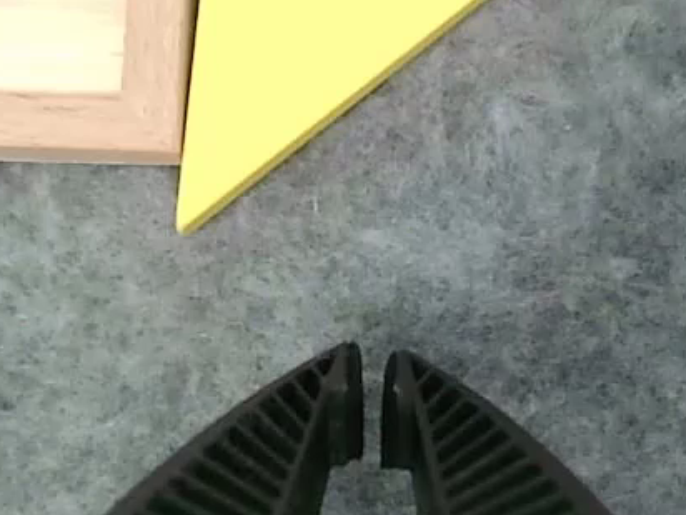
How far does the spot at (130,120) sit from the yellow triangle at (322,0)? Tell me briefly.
~4.1 centimetres
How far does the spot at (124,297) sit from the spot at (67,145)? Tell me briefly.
~2.9 centimetres
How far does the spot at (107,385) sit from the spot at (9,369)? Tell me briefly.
~1.7 centimetres
